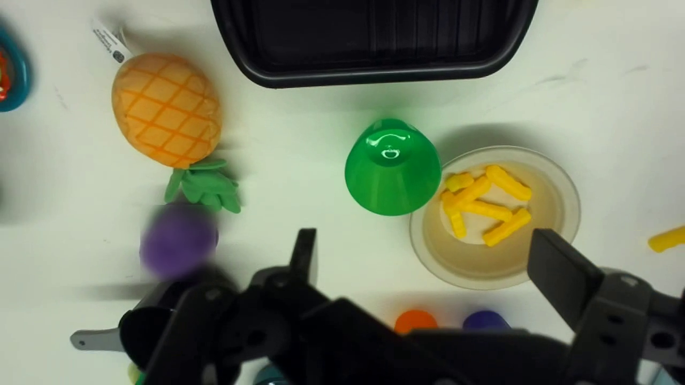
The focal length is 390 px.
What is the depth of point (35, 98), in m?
0.391
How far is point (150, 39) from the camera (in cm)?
35.9
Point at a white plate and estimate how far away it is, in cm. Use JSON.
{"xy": [492, 278], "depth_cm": 41.8}
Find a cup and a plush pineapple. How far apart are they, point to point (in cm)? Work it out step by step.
Cup: at (393, 174), depth ≈ 33.4 cm
Plush pineapple: at (167, 110), depth ≈ 31.7 cm
Gap across the image ≈ 19.1 cm
Depth gap = 33.4 - 31.7 = 1.7 cm
Straight-line distance = sqrt(gap across the image^2 + depth gap^2) = sqrt(19.1^2 + 1.7^2) = 19.2 cm
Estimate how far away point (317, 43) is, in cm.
34.9
